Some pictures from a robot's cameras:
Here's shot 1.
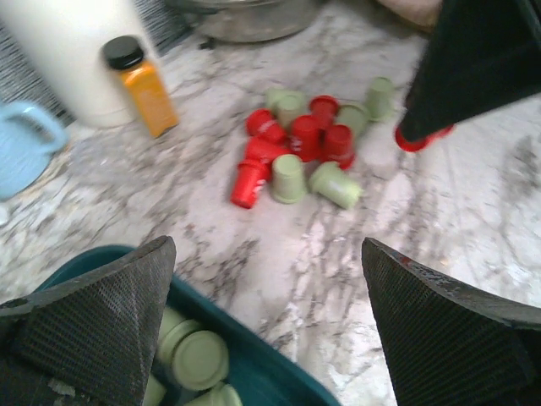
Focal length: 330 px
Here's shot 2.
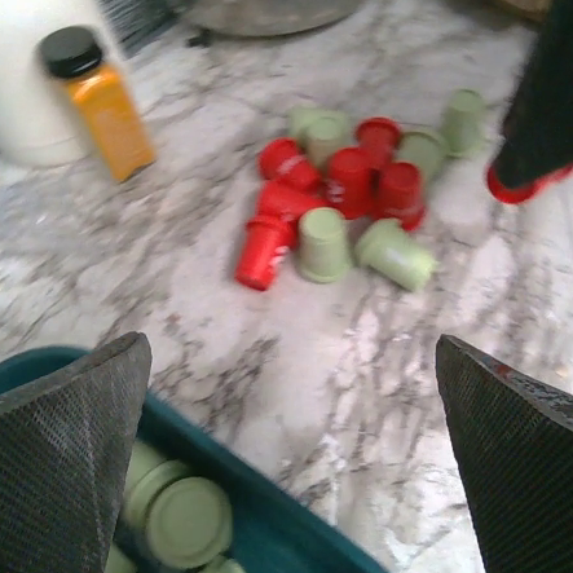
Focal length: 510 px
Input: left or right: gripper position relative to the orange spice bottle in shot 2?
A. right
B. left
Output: A. right
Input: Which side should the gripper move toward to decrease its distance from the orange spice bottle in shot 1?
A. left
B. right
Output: A. left
